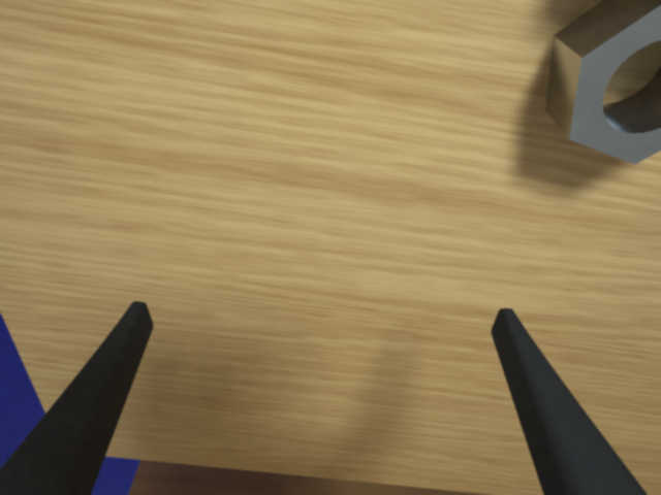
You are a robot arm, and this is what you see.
Say the depth of the nut @ (x=590, y=72).
[a] 12 cm
[b] 5 cm
Answer: [a]
Let me know the depth of the point at (x=415, y=72).
[a] 29 cm
[b] 14 cm
Answer: [b]
Give me the range from the camera to the point at (x=312, y=317).
[a] 21 cm
[b] 11 cm
Answer: [a]
Is the separation between the point at (x=3, y=384) and the camera under 55 cm?
[a] No
[b] Yes
Answer: [a]
